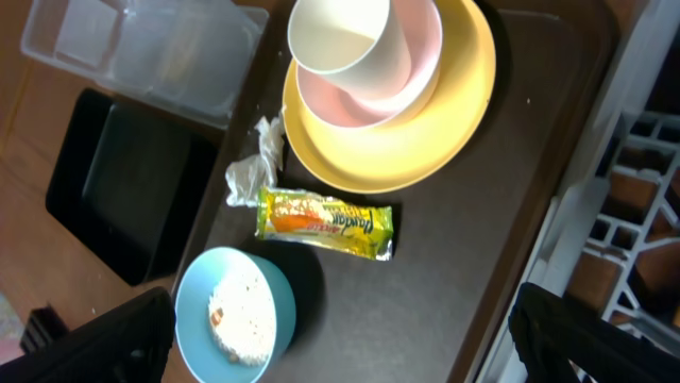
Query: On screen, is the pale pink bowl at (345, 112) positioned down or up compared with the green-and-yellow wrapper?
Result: up
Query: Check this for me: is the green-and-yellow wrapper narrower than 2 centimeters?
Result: No
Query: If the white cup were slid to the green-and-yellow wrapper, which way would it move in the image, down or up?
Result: down
